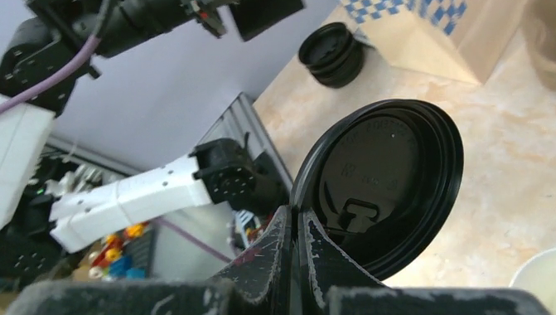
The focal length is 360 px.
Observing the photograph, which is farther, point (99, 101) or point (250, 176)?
point (99, 101)

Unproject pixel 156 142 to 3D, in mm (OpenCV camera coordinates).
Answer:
(-270, -34, 825)

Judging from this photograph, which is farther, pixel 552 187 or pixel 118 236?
pixel 118 236

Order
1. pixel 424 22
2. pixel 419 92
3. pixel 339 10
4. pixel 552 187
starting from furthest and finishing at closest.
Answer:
pixel 339 10
pixel 419 92
pixel 424 22
pixel 552 187

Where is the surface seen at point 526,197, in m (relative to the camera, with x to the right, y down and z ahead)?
(0.249, 0.040, 0.337)

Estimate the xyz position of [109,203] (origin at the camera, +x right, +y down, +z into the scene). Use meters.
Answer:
(-0.216, 0.060, 0.478)

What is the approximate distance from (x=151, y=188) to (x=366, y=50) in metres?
0.392

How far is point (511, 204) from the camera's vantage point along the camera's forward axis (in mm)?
344

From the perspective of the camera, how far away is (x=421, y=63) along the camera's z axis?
47.2 centimetres

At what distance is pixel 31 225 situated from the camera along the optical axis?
1.520 ft

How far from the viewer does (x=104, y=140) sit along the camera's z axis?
781 millimetres

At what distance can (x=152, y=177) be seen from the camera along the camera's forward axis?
1.638 feet

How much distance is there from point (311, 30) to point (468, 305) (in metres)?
0.804

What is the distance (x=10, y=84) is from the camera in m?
0.340

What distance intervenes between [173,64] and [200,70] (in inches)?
2.17

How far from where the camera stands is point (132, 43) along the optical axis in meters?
0.355

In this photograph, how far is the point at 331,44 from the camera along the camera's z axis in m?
0.573

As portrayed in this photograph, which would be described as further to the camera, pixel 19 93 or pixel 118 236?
pixel 118 236

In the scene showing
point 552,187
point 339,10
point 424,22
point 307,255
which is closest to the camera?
point 307,255

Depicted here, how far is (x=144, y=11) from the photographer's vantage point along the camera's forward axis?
32.8 cm

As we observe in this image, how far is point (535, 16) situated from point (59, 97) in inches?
18.12

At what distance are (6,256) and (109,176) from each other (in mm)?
391

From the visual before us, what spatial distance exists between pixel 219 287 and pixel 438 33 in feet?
1.347
